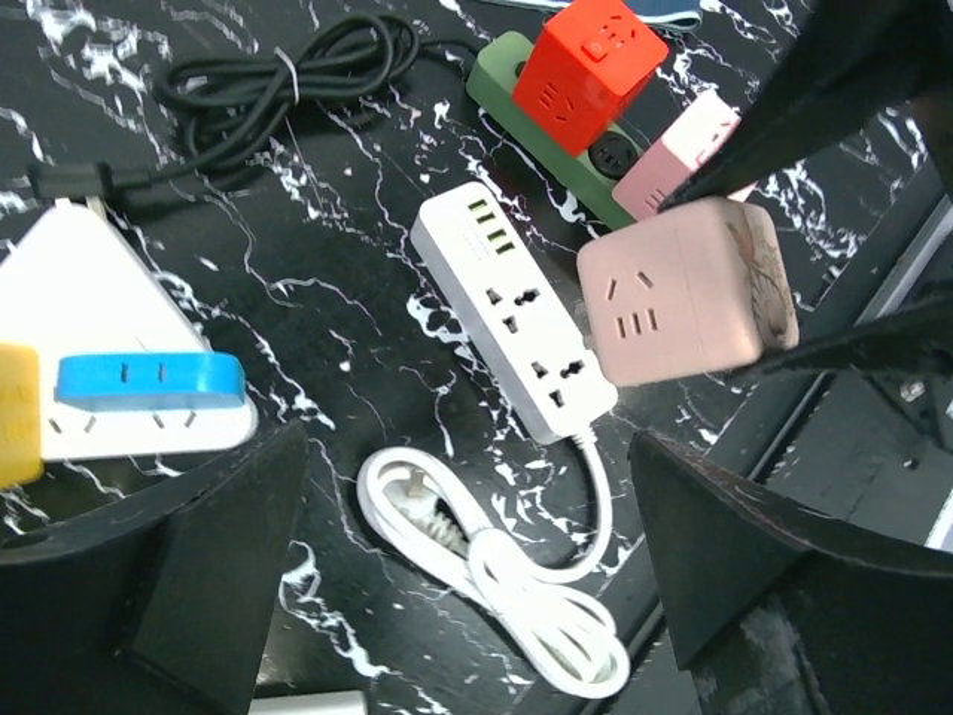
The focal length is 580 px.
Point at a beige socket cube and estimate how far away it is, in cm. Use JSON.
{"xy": [687, 294], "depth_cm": 19.1}
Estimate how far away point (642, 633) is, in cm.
34.0
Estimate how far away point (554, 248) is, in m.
0.389
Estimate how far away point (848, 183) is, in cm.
48.6
